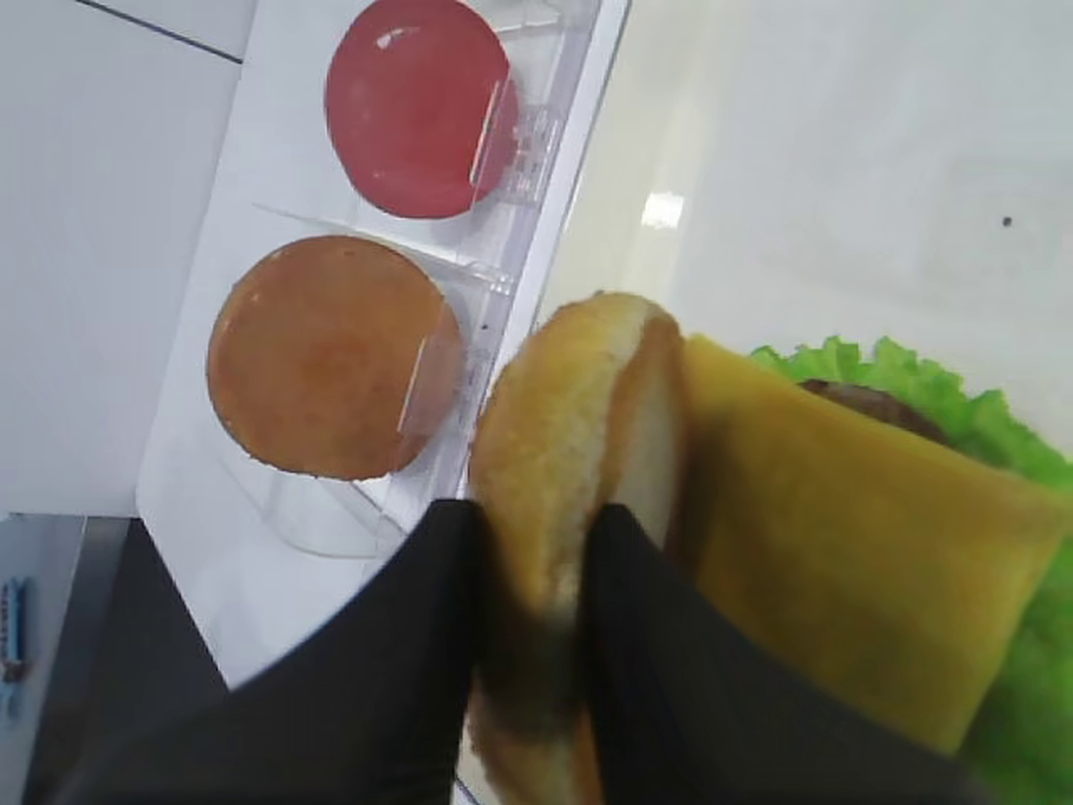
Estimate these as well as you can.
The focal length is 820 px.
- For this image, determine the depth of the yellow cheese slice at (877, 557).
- Estimated at 12.3 cm.
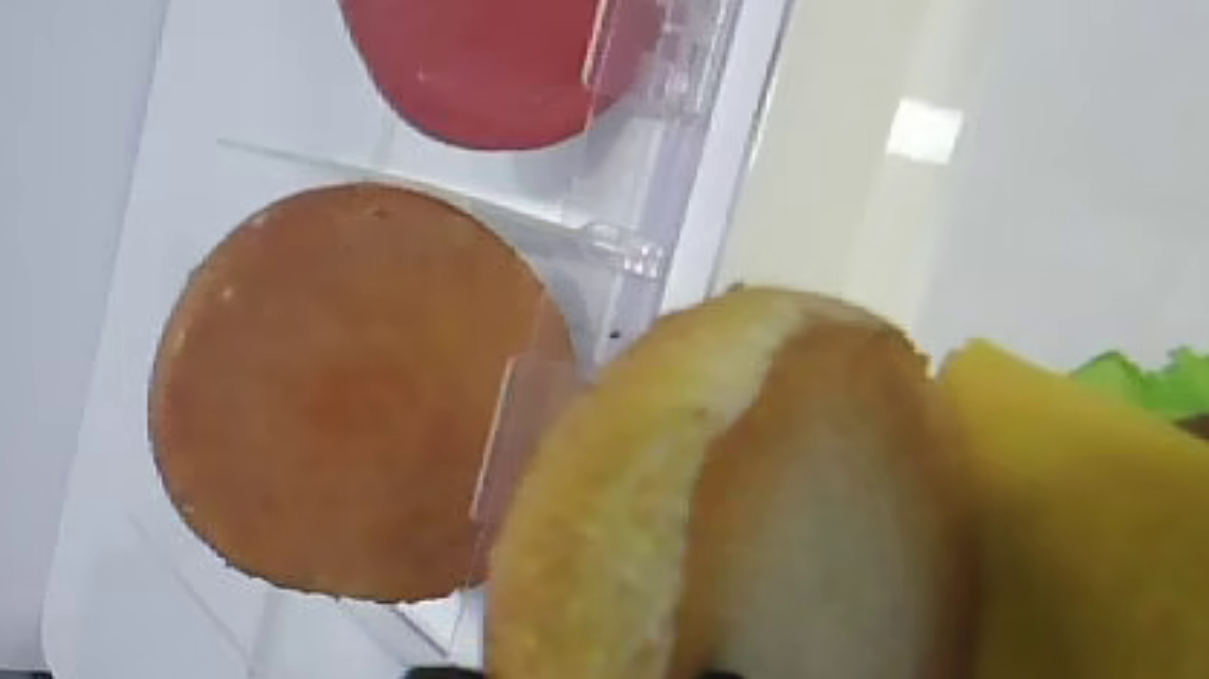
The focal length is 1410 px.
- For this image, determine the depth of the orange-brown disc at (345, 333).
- Estimated at 29.3 cm.
